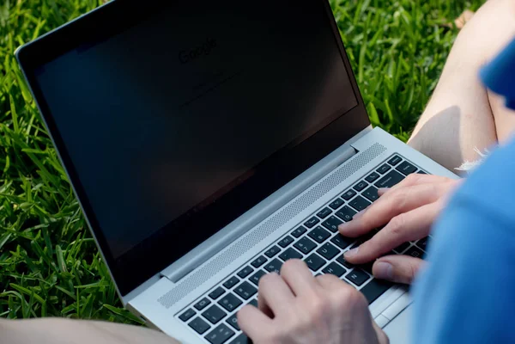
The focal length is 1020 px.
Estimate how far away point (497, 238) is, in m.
0.620
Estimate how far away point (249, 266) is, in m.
0.948
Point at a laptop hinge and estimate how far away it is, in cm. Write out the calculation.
Position in the image: (258, 212)
Endpoints: (167, 278), (366, 132)
Span in pixels = sqrt((366 - 167)**2 + (278 - 132)**2) = 247 px
Real span ~ 24.1 cm
Depth = focal length * real span / span in pixels = 1020 * 24.1 / 247 = 99.5 cm
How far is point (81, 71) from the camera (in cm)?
87.5
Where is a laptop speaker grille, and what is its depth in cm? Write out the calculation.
Position in the image: (269, 227)
Endpoints: (161, 303), (383, 146)
Span in pixels = sqrt((383 - 161)**2 + (303 - 146)**2) = 272 px
Real span ~ 26.1 cm
Depth = focal length * real span / span in pixels = 1020 * 26.1 / 272 = 97.9 cm
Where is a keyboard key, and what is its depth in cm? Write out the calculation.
Position in the image: (390, 180)
Endpoints: (375, 185), (402, 175)
Span in pixels = sqrt((402 - 375)**2 + (185 - 175)**2) = 29 px
Real span ~ 2.9 cm
Depth = focal length * real span / span in pixels = 1020 * 2.9 / 29 = 102.0 cm
